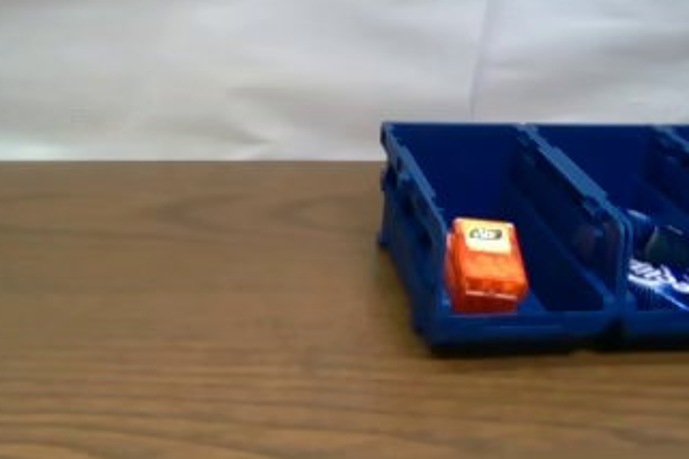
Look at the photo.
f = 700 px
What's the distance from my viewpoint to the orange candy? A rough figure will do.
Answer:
About 384 mm
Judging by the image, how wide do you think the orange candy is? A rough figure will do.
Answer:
About 41 mm
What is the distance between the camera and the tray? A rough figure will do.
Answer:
About 382 mm
